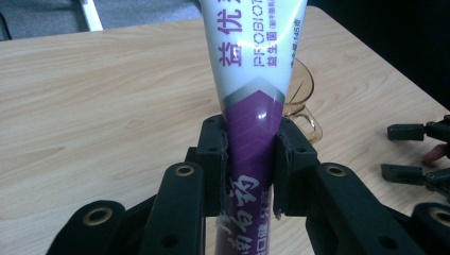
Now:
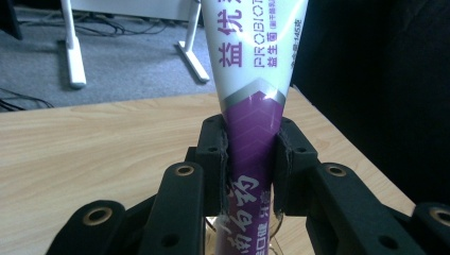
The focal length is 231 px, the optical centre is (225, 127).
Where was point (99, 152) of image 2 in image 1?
[134, 66]
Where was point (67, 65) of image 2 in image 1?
[84, 21]
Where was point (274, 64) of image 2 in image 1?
moved
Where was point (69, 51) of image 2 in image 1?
[84, 7]
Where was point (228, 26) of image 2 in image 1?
moved
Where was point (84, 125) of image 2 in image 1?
[116, 46]
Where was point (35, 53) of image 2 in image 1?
[53, 12]
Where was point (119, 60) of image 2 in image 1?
[133, 12]
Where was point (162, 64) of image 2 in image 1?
[177, 12]
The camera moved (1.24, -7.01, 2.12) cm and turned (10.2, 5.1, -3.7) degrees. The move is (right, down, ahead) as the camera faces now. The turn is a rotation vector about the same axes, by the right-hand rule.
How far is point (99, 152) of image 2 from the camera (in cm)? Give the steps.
In image 1: (134, 66)
Lens distortion: small
Without the rotation = (134, 66) rotated by (-10.2, -5.1, 3.7) degrees = (116, 101)
Disparity in y = 101 - 152 = -51 px
Pixels from centre = 101 - 127 = -26 px
Depth = (focal length * move down - pixels from centre * move ahead) / disparity = (231 * (-7.01) - (-26) * 2.12) / (-51) = (-1619.31 - (-55.12)) / (-51) = -1564.19 / (-51) = 30.7 cm
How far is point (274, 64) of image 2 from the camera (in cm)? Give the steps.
In image 1: it moved, so can't triangulate
Depth by eye: about 8.1 cm
